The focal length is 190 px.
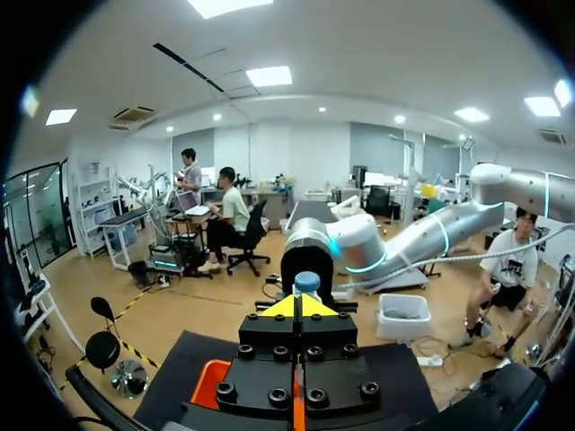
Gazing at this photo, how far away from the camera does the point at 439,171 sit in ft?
15.044

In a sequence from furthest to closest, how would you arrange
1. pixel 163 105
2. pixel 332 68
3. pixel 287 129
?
pixel 287 129 → pixel 163 105 → pixel 332 68

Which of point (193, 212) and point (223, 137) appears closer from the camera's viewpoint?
point (193, 212)

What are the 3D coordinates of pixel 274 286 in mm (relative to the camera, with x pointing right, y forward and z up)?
(-236, 1987, -681)

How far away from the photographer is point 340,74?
2.063 m

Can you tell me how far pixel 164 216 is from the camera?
2.199 meters

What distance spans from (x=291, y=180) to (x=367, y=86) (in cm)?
240.3

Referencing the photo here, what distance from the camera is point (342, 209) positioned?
1970mm

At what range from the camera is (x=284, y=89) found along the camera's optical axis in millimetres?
2675

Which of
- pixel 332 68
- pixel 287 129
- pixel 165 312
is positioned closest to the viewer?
pixel 165 312

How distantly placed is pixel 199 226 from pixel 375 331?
249.0 centimetres

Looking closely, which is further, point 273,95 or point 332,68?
point 273,95

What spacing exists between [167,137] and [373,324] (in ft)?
22.067

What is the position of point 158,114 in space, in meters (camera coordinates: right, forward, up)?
(-2.819, 2.648, 2.252)

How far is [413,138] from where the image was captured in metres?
4.463

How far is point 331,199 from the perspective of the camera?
320.6cm

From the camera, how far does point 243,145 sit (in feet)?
15.468

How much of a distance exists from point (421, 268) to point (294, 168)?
3.837 metres

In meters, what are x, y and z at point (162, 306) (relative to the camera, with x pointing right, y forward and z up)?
(-1.375, 1.465, -0.846)

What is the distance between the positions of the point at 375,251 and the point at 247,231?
178.0 cm

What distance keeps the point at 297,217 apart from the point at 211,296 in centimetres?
120.8

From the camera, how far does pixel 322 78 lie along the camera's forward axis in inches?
88.18

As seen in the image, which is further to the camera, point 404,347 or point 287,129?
point 287,129
